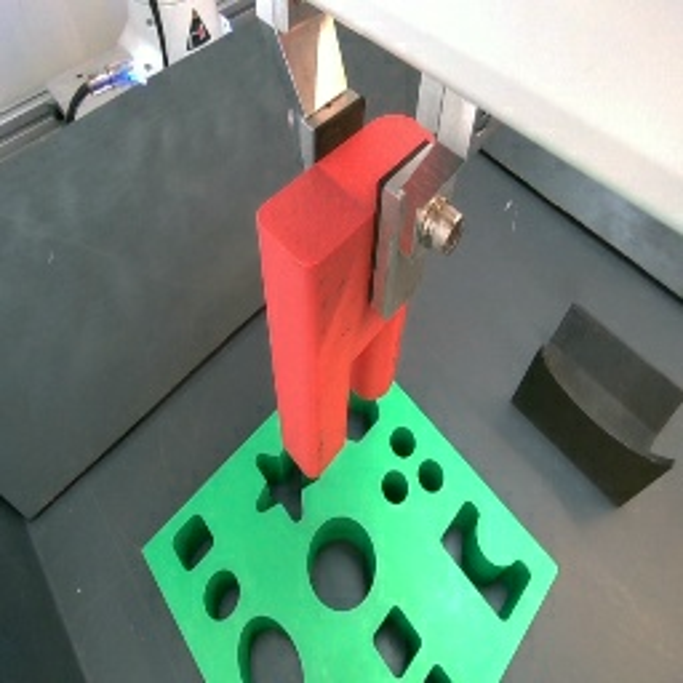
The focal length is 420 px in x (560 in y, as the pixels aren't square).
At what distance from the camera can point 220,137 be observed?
0.45m

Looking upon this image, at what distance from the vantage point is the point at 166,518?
1.283ft

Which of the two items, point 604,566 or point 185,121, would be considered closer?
point 604,566

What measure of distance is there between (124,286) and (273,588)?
0.858 ft

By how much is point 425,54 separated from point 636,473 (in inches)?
15.47

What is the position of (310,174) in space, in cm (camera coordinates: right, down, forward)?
(-0.7, -4.1, 13.5)

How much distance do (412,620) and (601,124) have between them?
30.3 centimetres

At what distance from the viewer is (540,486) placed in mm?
402

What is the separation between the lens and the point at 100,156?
0.39 m

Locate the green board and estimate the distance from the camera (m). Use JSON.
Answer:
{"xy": [270, 553], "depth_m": 0.328}

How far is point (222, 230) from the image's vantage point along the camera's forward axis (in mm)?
458

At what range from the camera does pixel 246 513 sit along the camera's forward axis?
342mm

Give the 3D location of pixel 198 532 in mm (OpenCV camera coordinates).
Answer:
(-116, 121, 358)

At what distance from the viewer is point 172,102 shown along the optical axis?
0.42 m

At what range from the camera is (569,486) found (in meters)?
0.40

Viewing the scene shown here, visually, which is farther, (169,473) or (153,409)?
(153,409)

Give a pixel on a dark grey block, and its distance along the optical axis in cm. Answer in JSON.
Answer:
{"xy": [601, 401], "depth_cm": 42.5}

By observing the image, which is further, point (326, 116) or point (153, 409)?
point (153, 409)

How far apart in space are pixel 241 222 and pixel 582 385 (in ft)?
1.28
